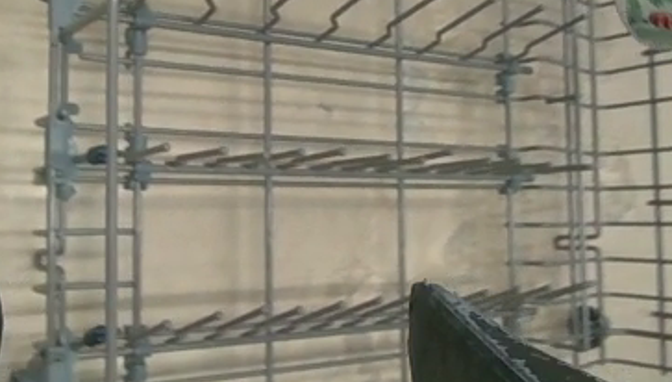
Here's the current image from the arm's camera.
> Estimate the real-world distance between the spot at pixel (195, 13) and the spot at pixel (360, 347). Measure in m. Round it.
0.26 m.
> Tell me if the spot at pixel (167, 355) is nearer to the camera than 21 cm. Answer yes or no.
No.
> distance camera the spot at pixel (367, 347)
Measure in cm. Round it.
59 cm.
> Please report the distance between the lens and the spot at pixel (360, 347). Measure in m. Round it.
0.59 m.
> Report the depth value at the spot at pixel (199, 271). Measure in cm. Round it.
51 cm.
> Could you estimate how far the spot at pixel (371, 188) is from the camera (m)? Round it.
0.59 m.
